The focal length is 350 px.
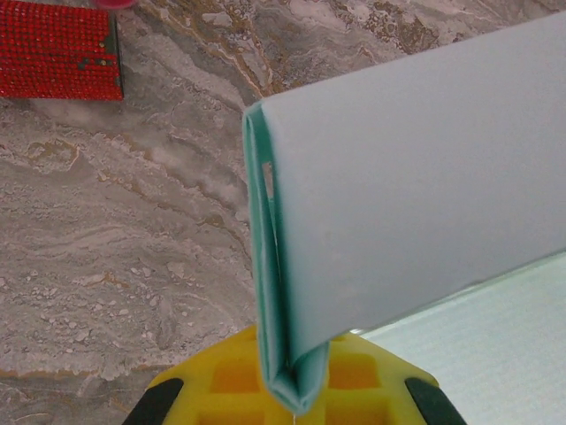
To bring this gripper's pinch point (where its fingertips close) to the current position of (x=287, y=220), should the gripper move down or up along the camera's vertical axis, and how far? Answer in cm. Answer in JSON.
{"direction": "up", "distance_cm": 3.4}

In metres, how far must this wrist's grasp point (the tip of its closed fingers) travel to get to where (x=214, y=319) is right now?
0.120

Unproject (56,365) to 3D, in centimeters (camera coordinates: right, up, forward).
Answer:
(-11.8, -7.8, 17.6)

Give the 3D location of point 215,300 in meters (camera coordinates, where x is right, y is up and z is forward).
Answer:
(-0.042, -0.051, 0.202)

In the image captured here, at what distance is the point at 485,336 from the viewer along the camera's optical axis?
0.581 feet

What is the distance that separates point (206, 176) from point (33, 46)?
9.4cm

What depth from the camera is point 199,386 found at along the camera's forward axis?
0.061m

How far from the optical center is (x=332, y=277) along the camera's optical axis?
50 mm

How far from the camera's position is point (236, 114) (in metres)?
0.202

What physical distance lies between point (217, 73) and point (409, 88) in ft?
0.532

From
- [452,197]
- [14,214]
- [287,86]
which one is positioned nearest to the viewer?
[452,197]

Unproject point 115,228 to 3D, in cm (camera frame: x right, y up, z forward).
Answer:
(-9.1, -0.8, 18.3)

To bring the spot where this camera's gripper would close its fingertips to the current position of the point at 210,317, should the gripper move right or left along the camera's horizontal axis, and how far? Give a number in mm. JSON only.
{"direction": "left", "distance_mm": 46}

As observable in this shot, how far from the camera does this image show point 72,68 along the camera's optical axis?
0.144 meters

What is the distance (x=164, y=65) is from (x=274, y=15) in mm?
73

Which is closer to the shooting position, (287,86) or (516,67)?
(516,67)

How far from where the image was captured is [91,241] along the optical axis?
0.587ft

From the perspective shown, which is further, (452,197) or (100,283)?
(100,283)

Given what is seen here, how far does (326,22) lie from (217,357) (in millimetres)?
214

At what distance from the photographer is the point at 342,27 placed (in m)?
0.222

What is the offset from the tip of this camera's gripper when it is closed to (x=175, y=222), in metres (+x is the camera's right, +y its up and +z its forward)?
(-0.063, 0.030, 0.100)

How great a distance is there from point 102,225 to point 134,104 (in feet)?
0.218

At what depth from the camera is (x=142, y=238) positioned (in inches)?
7.38

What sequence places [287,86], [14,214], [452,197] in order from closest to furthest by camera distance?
[452,197], [14,214], [287,86]

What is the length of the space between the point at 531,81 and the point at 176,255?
176 millimetres

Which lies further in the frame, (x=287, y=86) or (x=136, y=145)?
(x=287, y=86)

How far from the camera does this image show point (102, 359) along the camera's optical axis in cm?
18.3
